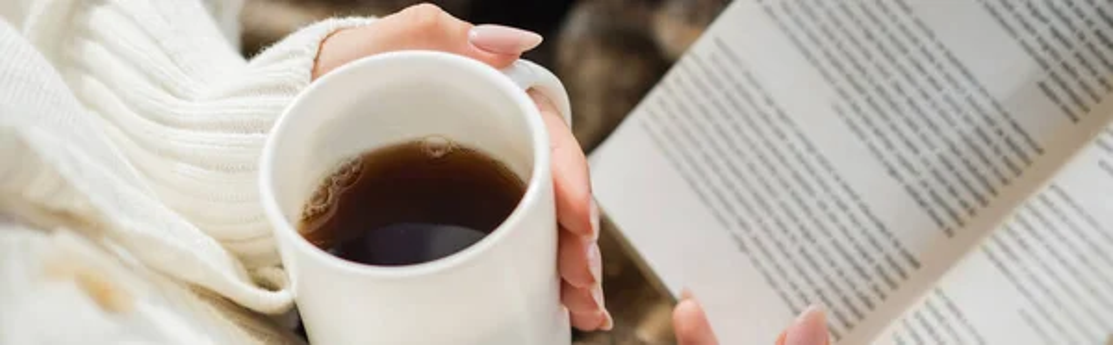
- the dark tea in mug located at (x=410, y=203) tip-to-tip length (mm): 68
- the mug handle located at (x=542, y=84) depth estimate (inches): 21.5
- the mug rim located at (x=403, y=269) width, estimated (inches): 3.1
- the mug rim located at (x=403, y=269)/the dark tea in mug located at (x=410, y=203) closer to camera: mug rim
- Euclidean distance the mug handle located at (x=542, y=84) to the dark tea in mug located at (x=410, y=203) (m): 0.078
